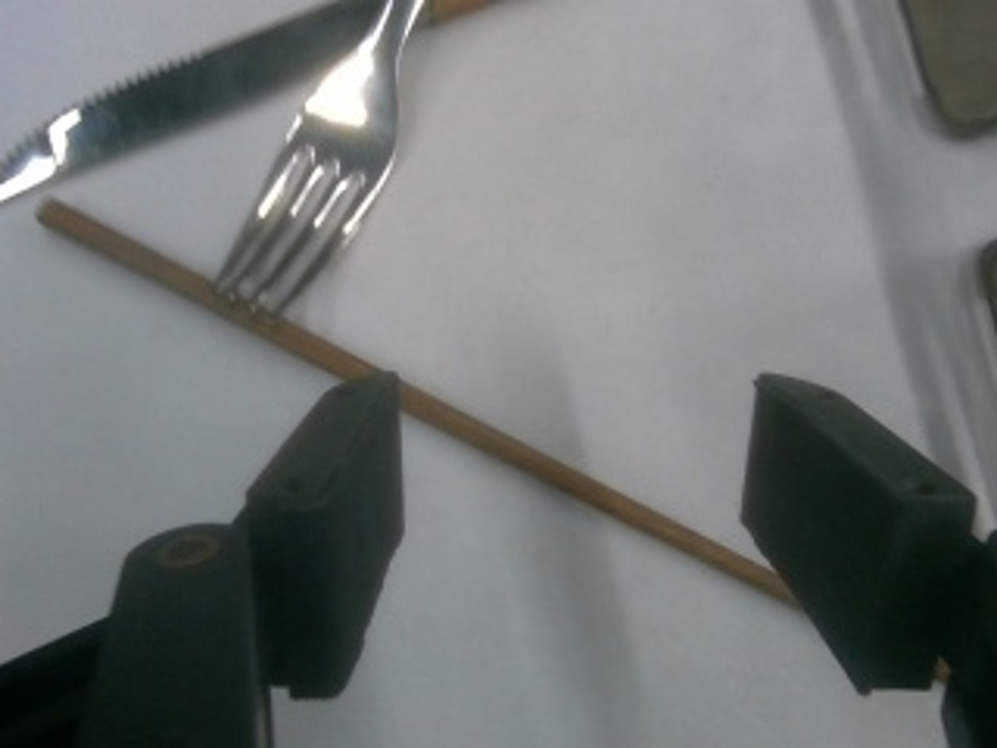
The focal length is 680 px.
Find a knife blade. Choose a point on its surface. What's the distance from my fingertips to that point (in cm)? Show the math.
Where the fingertips would meet: at (566, 413), depth: about 11.2 cm
Knife blade: at (222, 79), depth: about 15.6 cm
Ahead = object depth - fingertip depth = 15.6 - 11.2 = 4.4 cm
Right of the fingertips: about -7.6 cm
Down from the fingertips: about -7.5 cm
Total distance = sqrt(ahead^2 + right^2 + down^2) = sqrt(4.4^2 + (-7.6)^2 + (-7.5)^2) = 11.5 cm
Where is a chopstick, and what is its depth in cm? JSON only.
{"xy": [60, 219], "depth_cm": 14.7}
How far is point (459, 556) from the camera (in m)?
0.15
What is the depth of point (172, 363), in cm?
14.8
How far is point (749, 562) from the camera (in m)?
0.16
